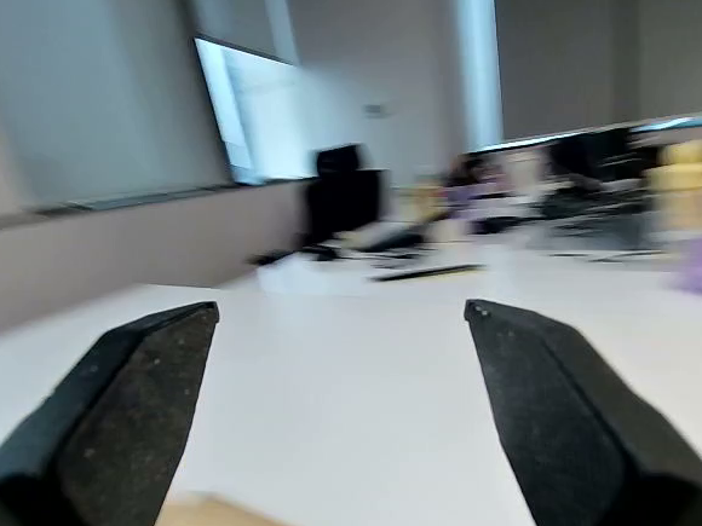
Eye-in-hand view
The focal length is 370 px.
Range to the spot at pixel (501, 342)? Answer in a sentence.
The distance between the lens and the spot at pixel (501, 342) is 7.9 centimeters.
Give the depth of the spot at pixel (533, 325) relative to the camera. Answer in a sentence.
From where the picture was taken, the spot at pixel (533, 325) is about 7.0 centimeters away.
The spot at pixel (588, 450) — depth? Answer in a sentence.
From the lens, the spot at pixel (588, 450) is about 5.4 centimeters away.
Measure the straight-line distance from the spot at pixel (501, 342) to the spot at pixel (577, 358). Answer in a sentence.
Taking depth into account, the spot at pixel (501, 342) and the spot at pixel (577, 358) are 1.9 centimeters apart.
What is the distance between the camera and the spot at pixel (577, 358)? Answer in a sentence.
The spot at pixel (577, 358) lies at roughly 6.1 centimeters from the camera.
